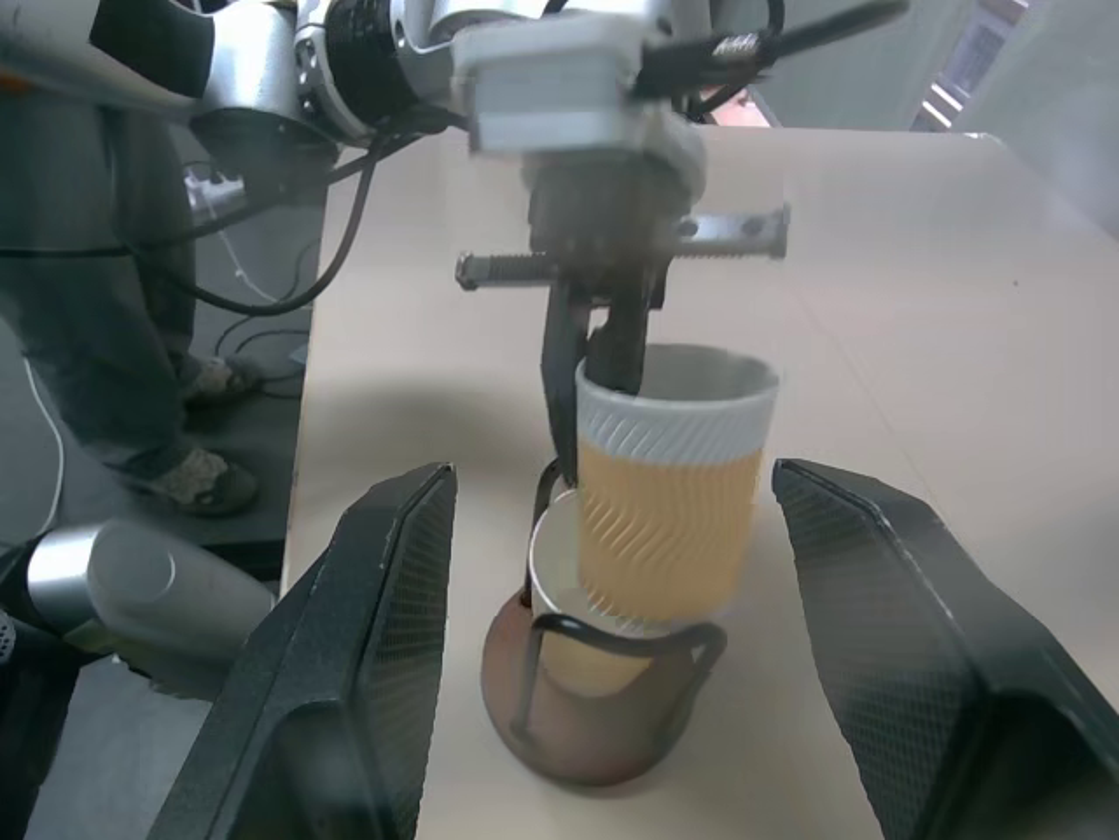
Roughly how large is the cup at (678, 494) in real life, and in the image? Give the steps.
Real size ≈ 9.4 cm
Opposite edges: (678, 345), (678, 620)
Apparent size = 620 - 345 = 275 px
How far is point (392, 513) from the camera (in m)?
0.078
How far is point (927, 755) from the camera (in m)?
0.066
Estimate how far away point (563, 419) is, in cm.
24.2
